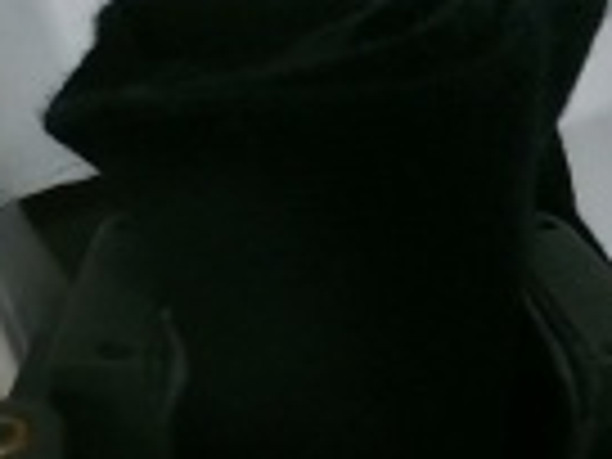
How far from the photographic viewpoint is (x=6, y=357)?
76mm

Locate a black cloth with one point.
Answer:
(335,285)

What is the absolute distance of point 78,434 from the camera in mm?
74

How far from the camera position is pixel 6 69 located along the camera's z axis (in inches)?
5.56

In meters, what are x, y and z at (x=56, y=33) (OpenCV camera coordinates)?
(-0.041, -0.032, 0.157)

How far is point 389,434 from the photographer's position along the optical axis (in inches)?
3.29

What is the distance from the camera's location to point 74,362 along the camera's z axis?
0.243 ft

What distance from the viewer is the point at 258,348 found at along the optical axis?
82 millimetres

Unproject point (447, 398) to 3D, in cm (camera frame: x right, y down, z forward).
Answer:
(1.2, 1.4, 8.3)

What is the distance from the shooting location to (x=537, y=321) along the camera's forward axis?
86 mm

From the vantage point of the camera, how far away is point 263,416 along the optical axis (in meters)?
0.083
